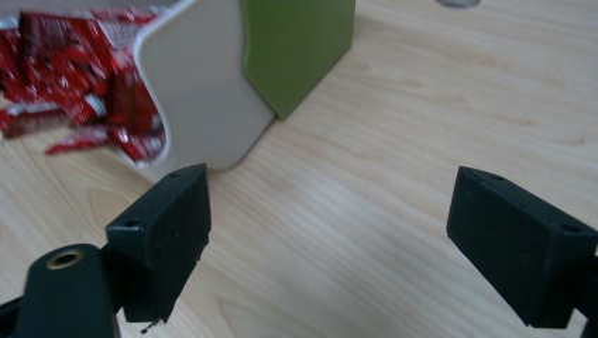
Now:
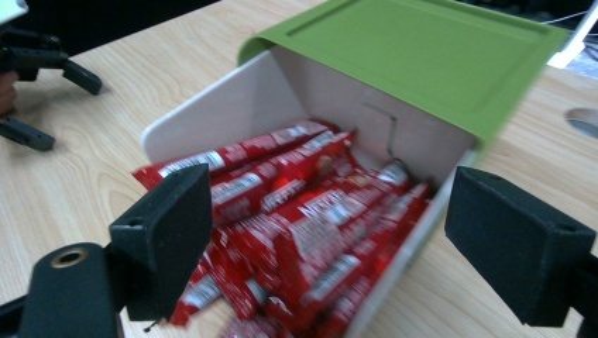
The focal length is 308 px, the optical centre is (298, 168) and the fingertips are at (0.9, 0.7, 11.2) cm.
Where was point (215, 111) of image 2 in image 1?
out of view
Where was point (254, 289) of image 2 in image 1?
[92, 102]
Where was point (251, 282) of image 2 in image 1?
[90, 96]
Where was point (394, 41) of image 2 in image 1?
out of view
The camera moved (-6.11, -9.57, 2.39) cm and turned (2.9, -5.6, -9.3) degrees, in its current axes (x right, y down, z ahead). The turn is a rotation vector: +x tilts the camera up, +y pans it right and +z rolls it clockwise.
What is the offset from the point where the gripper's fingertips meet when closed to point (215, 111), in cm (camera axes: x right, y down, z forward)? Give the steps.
Same point in image 1: out of view, so can't triangulate
Estimated depth: about 19.2 cm
Right of the camera = (x - centre x) * depth / focal length = (215 - 298) * 19.2 / 308 = -5.2 cm
Down from the camera = (y - centre y) * depth / focal length = (111 - 168) * 19.2 / 308 = -3.6 cm
From the fingertips = (right, down, depth) - fingertips = (-5.2, -3.6, 19.2) - (0.9, 0.7, 11.2) = (-6.1, -4.3, 8.0) cm
Would the fingertips close on that exact spot? no
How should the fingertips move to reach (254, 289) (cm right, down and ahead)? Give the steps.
Same point in image 1: (92, 102)
Lens distortion: small
Without the rotation = (92, 102) rotated by (-2.9, 5.6, 9.3) degrees = (146, 93)
Parallax in y = 93 - 289 = -196 px
Pixels from centre = 93 - 168 = -75 px
Depth = (focal length * move down - pixels from centre * move ahead) / parallax = (308 * (-9.57) - (-75) * 2.39) / (-196) = (-2947.56 - (-179.25)) / (-196) = -2768.31 / (-196) = 14.1 cm
Right of the camera = (x - centre x) * depth / focal length = (254 - 298) * 14.1 / 308 = -2.0 cm
Down from the camera = (y - centre y) * depth / focal length = (289 - 168) * 14.1 / 308 = 5.5 cm
From the fingertips = (right, down, depth) - fingertips = (-2.0, 5.5, 14.1) - (0.9, 0.7, 11.2) = (-2.9, 4.8, 2.9) cm
Would the fingertips close on that exact spot? no
